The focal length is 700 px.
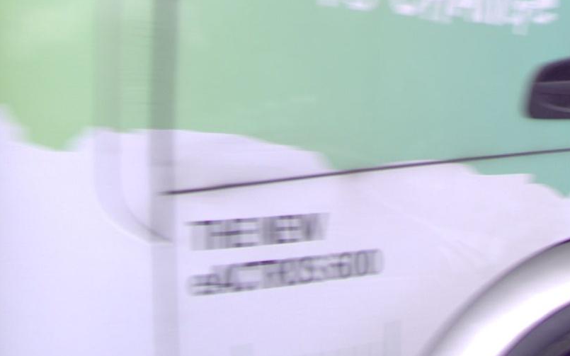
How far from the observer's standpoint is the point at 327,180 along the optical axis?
1782 millimetres

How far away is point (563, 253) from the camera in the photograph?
5.36 ft

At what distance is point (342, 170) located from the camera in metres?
1.71

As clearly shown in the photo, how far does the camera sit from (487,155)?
155 centimetres

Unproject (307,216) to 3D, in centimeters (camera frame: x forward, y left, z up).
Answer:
(184, -7, -10)

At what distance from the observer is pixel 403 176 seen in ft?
5.13

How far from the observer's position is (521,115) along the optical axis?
1.57 metres

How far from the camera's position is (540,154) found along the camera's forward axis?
5.23 ft

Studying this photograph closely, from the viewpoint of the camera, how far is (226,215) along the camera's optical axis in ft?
7.60

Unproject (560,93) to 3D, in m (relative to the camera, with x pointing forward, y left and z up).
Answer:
(1.60, -0.66, 0.19)

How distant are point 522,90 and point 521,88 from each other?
0.06ft

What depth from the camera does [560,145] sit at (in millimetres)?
1608

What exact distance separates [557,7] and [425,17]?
0.32m

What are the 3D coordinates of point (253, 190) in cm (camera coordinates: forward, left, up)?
(209, 8, -3)
